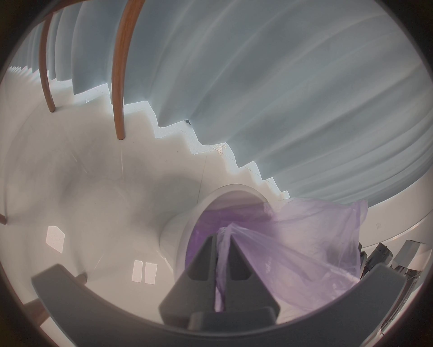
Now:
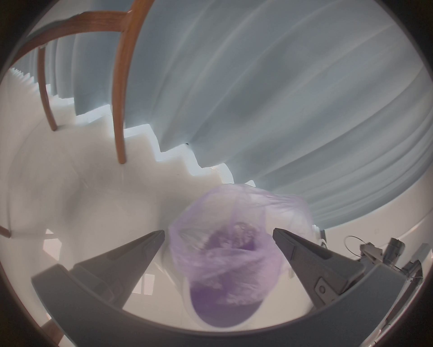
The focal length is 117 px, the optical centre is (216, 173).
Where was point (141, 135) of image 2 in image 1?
[140, 112]
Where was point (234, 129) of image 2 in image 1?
[236, 100]
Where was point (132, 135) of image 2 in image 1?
[131, 112]
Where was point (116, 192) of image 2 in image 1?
[112, 169]
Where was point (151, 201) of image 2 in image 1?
[149, 178]
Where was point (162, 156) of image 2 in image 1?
[161, 133]
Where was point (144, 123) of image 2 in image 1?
[143, 100]
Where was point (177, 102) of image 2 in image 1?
[177, 73]
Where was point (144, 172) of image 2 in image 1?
[142, 149]
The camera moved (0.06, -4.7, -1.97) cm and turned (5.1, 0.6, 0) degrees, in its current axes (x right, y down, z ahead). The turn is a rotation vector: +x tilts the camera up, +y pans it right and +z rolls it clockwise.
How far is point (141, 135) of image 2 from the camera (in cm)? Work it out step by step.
In image 1: (140, 112)
Lens distortion: too large to triangulate
Estimated depth ~ 41.5 cm
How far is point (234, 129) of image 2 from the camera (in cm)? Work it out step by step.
In image 1: (236, 100)
Lens distortion: too large to triangulate
Estimated depth ~ 33.6 cm
